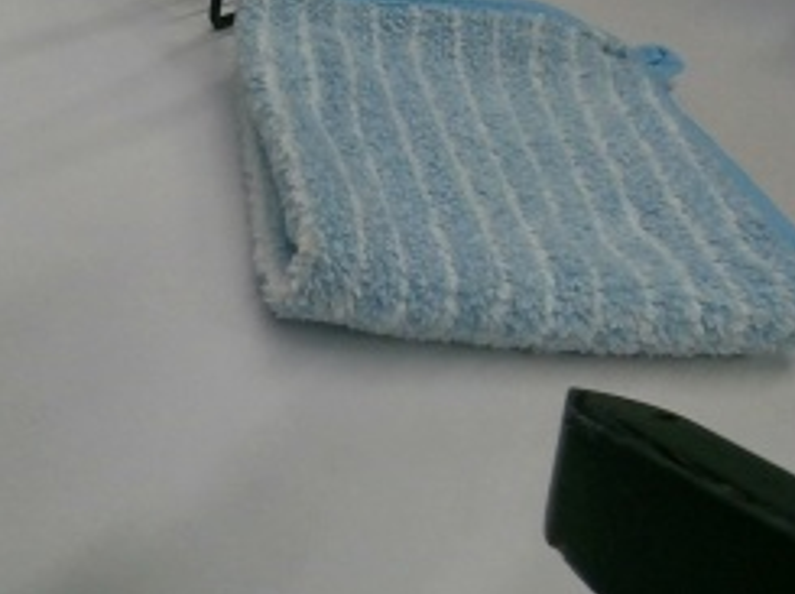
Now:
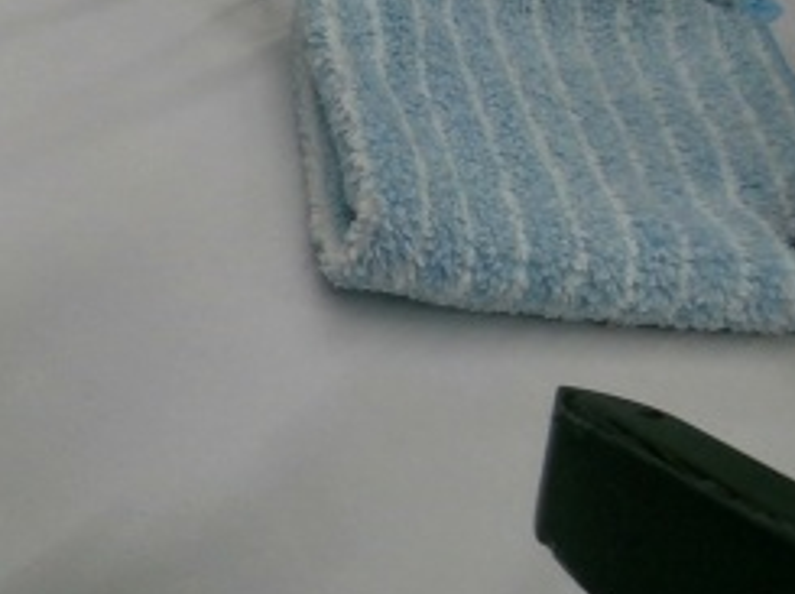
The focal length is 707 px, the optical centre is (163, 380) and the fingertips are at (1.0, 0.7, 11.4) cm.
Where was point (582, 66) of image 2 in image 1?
[501, 110]
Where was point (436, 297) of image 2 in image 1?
[374, 326]
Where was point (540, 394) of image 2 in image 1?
[471, 417]
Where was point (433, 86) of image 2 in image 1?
[365, 128]
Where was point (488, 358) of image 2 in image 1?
[423, 384]
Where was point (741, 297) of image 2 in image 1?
[649, 320]
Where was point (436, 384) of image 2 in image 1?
[374, 409]
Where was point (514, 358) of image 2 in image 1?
[447, 383]
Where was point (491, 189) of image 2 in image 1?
[421, 225]
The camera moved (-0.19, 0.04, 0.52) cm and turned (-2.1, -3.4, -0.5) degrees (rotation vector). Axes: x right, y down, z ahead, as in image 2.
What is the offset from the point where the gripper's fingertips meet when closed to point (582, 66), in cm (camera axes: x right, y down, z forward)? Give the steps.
Match in image 1: (501, 110)
Lens distortion: small, but there's too little parallax to triangulate reliably
Estimated depth ≈ 21.4 cm
Right of the camera ≈ 12.8 cm
Down from the camera ≈ -9.6 cm
From the fingertips = (right, down, depth) - fingertips = (12.8, -9.6, 21.4) - (1.0, 0.7, 11.4) = (11.8, -10.3, 10.0) cm
Between the fingers? no
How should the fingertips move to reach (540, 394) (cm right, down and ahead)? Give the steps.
Match in image 1: (471, 417)
Lens distortion: small, but there's too little parallax to triangulate reliably
Estimated depth ≈ 16.4 cm
Right of the camera = (x - centre x) * depth / focal length = (540 - 163) * 16.4 / 707 = 8.7 cm
Down from the camera = (y - centre y) * depth / focal length = (394 - 380) * 16.4 / 707 = 0.3 cm
From the fingertips = (right, down, depth) - fingertips = (8.7, 0.3, 16.4) - (1.0, 0.7, 11.4) = (7.7, -0.4, 5.0) cm
Between the fingers? no
